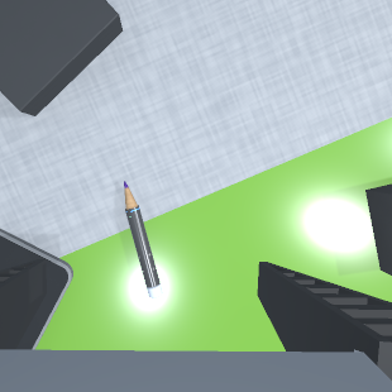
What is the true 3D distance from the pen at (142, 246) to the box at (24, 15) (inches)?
approximately 6.9 inches
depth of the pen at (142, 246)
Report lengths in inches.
approximately 9.0 inches
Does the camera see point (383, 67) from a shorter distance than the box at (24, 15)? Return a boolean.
false
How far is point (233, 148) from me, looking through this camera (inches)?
approximately 9.4 inches
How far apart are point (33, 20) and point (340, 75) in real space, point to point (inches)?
approximately 8.8 inches
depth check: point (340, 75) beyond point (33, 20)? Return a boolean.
true
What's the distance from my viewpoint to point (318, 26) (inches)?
approximately 9.3 inches
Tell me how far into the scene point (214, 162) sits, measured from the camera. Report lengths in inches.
approximately 9.4 inches
